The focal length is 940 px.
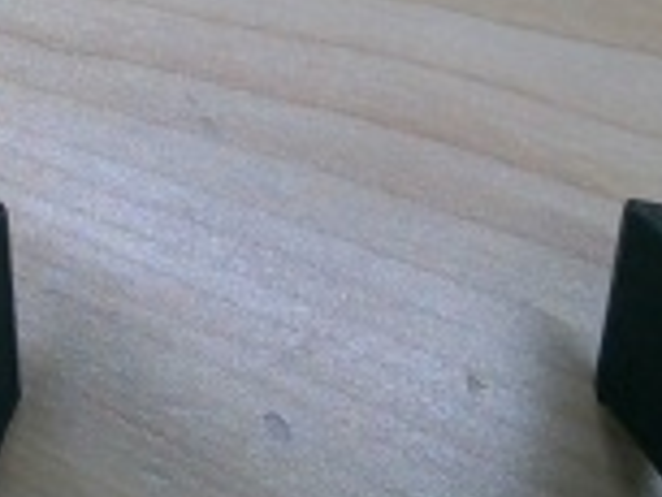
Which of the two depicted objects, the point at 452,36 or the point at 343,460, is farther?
the point at 452,36

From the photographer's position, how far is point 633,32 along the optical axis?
133 millimetres

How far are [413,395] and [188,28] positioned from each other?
59mm

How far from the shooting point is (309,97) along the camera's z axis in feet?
0.407

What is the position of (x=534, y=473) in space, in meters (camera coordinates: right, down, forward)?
(0.021, 0.024, 0.104)

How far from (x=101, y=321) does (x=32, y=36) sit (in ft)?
0.145

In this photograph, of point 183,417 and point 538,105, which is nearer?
point 183,417

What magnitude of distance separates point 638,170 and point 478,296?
0.092 ft

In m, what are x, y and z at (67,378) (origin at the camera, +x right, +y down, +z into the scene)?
(-0.030, 0.015, 0.104)

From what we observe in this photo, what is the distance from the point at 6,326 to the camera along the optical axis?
8.7 centimetres

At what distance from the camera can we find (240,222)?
0.375 feet

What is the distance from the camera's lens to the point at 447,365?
10.8cm

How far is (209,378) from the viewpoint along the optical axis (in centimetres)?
10.5

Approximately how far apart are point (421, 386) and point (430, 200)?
24 mm

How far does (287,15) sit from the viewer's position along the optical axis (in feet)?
0.427

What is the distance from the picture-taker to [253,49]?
0.416 feet

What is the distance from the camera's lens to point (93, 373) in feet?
0.342

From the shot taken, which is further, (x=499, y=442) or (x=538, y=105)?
(x=538, y=105)

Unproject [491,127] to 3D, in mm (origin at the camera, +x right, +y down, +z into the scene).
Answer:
(20, -16, 124)

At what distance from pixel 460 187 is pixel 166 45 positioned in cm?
4.4
